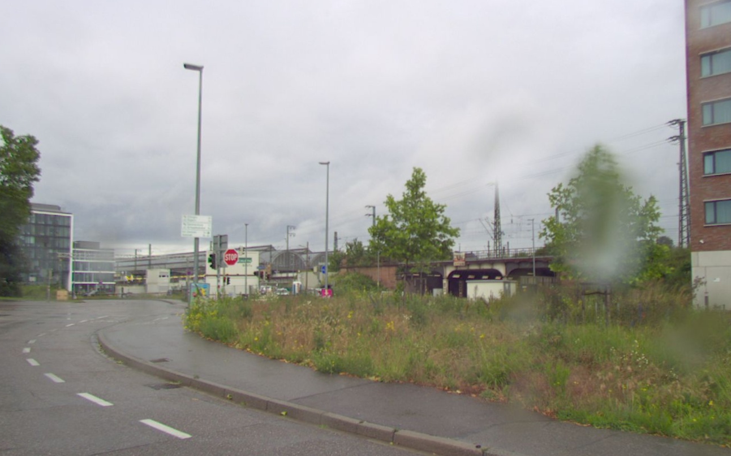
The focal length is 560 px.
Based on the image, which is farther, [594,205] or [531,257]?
[531,257]

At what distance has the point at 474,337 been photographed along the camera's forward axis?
457 inches

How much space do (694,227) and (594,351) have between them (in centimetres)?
2988

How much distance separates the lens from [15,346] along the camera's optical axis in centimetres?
1255

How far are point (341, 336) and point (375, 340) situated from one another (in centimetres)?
164

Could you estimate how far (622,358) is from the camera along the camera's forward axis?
336 inches

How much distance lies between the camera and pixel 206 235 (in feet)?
64.2

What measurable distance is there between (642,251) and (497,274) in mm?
60885

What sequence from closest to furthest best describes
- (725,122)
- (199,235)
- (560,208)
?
(560,208), (199,235), (725,122)

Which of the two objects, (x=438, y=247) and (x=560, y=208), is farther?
(x=438, y=247)

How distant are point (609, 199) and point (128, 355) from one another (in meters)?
13.6

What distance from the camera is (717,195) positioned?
3389cm

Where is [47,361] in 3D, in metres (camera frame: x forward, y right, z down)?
(10.16, -5.70, 2.34)

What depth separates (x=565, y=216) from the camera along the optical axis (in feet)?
55.2

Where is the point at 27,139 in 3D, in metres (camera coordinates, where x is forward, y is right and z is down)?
(69.02, -40.30, -10.17)

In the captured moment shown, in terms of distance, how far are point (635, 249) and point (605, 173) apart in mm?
2392

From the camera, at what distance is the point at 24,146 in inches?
2701

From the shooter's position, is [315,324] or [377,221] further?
[377,221]

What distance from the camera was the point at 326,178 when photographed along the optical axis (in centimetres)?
3413

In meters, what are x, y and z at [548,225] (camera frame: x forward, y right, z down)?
(16.15, 5.28, -0.07)

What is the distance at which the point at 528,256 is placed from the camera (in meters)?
60.5

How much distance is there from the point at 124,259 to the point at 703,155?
62473 millimetres

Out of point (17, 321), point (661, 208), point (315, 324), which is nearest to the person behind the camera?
point (315, 324)
